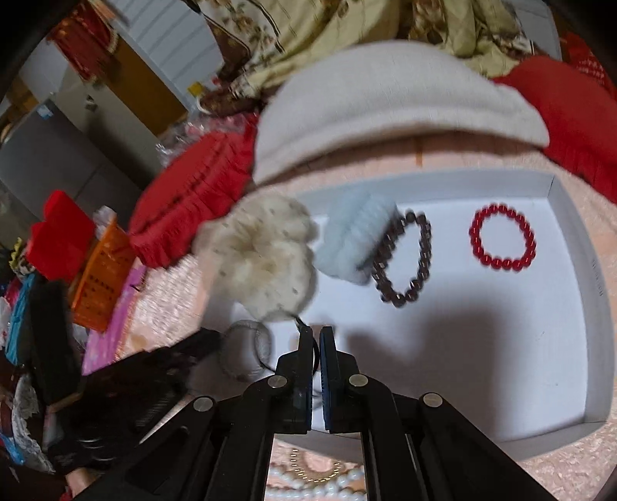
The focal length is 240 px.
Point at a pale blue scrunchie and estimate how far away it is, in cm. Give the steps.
Location: (358, 220)
Endpoints: (326, 223), (377, 245)
Size in pixels = √((377 − 326)² + (245 − 223)²) = 56 px
Real size ≈ 4.3 cm
Distance = focal length × real size ÷ size in pixels = 240 × 4.3 ÷ 56 = 18.4 cm
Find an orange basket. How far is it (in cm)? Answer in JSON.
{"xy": [106, 280], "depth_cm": 42.2}
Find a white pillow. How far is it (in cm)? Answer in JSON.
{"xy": [390, 89], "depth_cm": 18.2}
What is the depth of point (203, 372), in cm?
19.6
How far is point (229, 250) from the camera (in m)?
0.207
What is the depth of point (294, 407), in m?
0.072
